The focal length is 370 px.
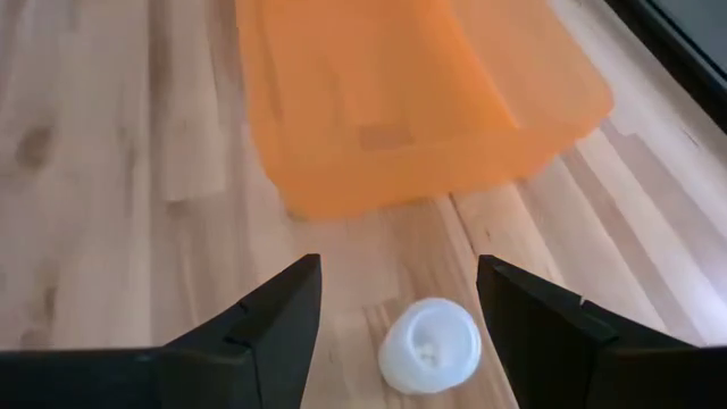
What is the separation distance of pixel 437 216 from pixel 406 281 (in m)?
0.047

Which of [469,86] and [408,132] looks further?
[469,86]

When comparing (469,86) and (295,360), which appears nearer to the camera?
(295,360)

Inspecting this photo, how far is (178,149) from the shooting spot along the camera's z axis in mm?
238

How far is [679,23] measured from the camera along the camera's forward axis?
12.74 inches

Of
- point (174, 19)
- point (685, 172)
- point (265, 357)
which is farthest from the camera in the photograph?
point (174, 19)

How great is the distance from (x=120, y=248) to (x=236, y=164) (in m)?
0.080

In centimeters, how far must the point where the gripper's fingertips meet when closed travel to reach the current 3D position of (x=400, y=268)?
10.2

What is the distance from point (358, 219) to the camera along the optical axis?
0.223m

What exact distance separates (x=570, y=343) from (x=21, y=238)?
0.877 feet

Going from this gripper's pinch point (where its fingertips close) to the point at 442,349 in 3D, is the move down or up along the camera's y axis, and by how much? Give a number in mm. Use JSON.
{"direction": "down", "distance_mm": 50}

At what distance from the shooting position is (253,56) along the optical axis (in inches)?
11.21

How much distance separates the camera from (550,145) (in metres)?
0.206

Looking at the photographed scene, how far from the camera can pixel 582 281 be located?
214 mm

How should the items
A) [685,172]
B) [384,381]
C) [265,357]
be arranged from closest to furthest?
[265,357]
[384,381]
[685,172]

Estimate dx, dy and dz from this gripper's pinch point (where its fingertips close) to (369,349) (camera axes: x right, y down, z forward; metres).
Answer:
(-0.011, 0.055, 0.079)

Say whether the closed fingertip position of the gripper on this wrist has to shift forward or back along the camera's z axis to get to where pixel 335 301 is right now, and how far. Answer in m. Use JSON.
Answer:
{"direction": "forward", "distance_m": 0.089}

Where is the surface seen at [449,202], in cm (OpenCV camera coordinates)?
(5.0, -0.1, 23.4)

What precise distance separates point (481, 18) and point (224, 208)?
248 mm

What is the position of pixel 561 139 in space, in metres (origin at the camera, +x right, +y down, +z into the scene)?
(0.104, -0.036, 0.200)

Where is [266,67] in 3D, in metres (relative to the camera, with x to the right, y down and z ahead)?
(-0.079, -0.105, 0.280)

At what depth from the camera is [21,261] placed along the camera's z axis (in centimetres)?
19.6

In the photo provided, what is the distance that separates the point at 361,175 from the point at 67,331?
0.543ft

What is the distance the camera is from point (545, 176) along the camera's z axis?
0.249 m

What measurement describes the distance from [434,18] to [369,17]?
0.188 ft

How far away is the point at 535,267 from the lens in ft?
0.710
